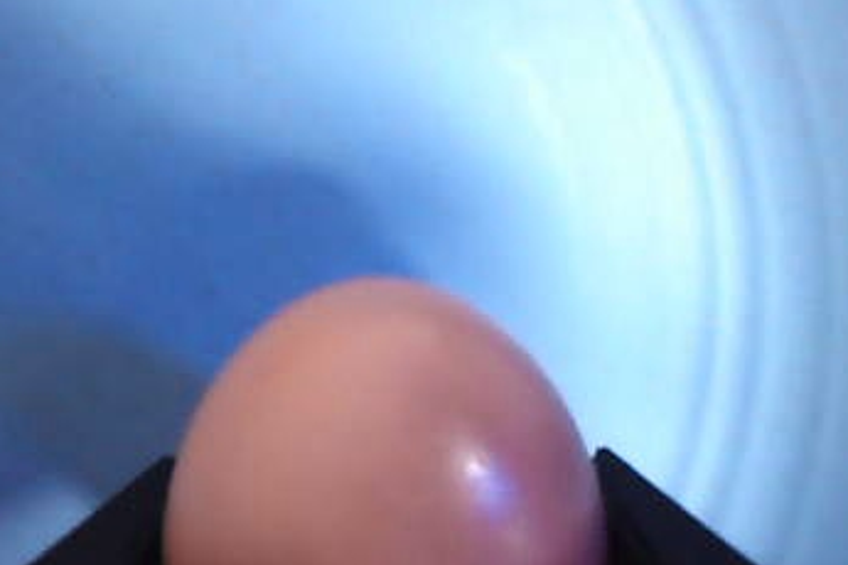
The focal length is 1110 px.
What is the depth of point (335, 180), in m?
0.161
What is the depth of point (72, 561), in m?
0.099
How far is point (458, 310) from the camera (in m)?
0.112
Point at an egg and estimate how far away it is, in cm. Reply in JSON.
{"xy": [384, 529], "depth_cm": 9.2}
